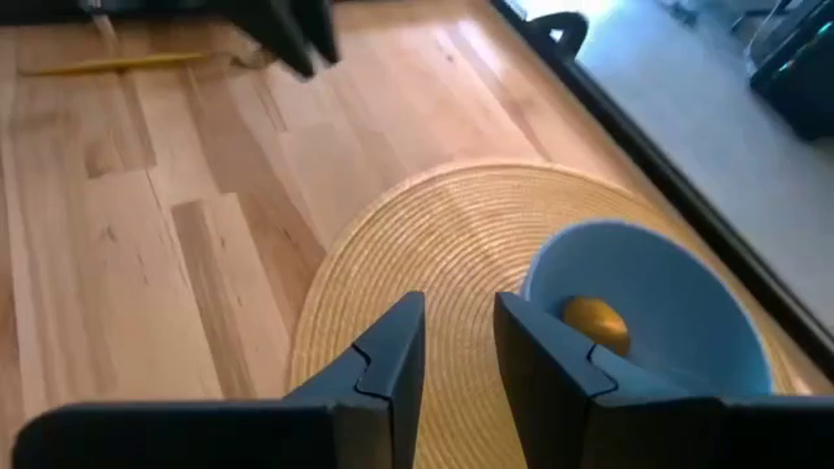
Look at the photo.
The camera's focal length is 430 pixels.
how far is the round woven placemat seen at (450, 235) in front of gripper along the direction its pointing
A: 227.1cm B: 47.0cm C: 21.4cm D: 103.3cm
C
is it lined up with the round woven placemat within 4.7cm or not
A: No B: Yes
A
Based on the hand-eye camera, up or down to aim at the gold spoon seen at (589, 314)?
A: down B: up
A
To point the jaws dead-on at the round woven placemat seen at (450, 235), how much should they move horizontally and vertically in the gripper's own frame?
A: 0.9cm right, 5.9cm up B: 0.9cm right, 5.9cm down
B
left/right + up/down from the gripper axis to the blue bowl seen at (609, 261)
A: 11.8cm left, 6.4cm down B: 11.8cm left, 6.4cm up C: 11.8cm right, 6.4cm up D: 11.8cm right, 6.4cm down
D
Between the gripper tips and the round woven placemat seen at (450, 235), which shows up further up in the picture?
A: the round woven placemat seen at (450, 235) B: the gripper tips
A
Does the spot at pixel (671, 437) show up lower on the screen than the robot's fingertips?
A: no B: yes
B
